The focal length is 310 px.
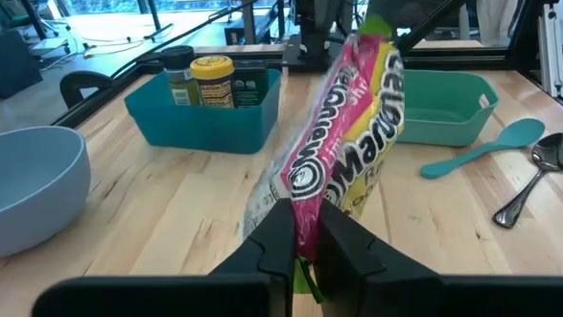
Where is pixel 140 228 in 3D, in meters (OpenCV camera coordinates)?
(-0.138, 0.068, 0.301)

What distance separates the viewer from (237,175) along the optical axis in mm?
361

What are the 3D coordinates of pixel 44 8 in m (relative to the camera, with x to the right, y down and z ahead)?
(-3.150, -1.995, 4.029)

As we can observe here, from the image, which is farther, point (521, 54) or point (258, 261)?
point (521, 54)

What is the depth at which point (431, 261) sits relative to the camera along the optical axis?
0.254m

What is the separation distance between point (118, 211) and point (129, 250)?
6.0cm

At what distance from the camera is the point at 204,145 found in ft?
1.310

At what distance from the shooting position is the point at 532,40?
1.716 ft

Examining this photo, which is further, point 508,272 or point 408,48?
point 408,48

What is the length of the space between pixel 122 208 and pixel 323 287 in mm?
301

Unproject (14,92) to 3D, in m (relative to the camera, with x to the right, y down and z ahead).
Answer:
(-2.557, -0.630, 2.900)

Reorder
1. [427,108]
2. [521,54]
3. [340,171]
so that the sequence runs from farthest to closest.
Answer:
[521,54] → [427,108] → [340,171]

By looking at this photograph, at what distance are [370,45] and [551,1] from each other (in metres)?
0.554

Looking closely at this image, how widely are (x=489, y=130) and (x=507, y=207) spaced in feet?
0.495

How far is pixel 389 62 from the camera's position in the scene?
0.138 m

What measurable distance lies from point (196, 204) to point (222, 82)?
140mm

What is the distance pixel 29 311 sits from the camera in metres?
0.236

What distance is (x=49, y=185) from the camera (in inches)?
9.73

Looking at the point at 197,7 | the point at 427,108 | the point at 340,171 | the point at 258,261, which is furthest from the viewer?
the point at 197,7

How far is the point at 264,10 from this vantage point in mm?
2335

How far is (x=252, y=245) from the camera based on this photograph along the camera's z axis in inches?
2.79

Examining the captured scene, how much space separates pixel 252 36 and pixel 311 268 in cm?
189.9

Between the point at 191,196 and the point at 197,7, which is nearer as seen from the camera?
the point at 191,196
